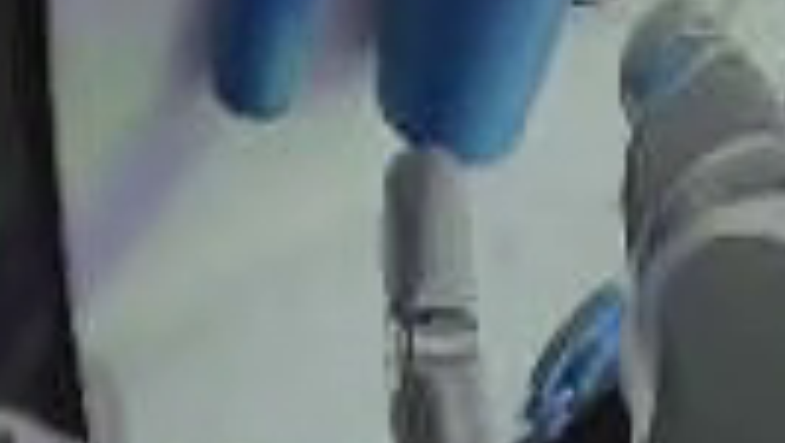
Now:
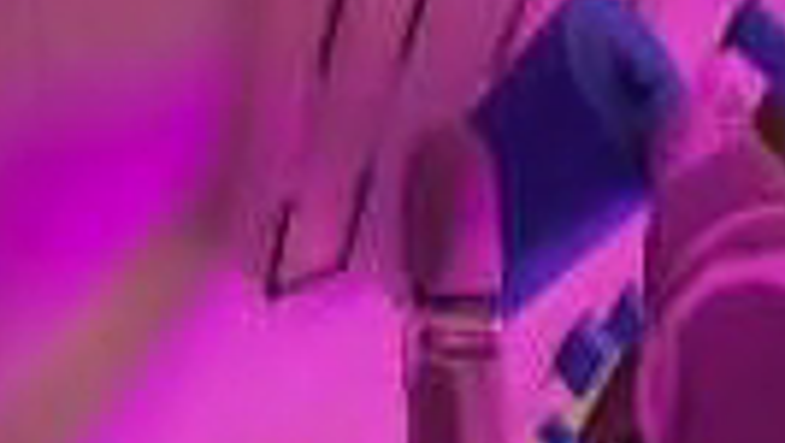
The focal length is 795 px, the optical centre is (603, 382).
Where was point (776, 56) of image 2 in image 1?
out of view
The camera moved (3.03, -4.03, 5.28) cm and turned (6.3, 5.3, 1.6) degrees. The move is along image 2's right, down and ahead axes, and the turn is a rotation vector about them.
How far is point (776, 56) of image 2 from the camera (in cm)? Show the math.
Same point in image 1: out of view, so can't triangulate
Depth ≈ 23.8 cm
